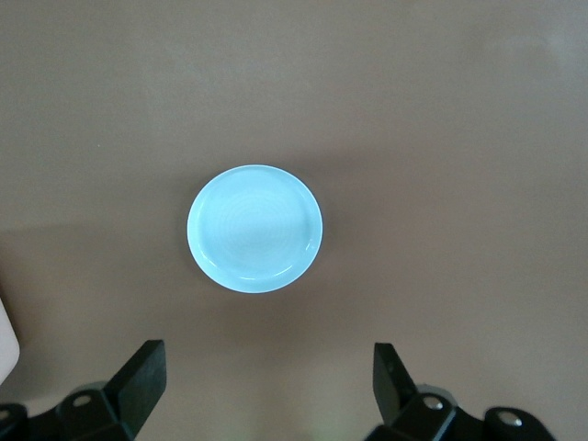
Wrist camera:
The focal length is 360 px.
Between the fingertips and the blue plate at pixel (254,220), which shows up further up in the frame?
the blue plate at pixel (254,220)
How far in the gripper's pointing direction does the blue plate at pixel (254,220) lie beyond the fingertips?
34.2 cm
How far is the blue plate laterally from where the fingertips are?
left 4.5 cm
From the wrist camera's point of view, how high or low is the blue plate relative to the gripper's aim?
up 2.3 cm
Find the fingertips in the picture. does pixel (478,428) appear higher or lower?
lower
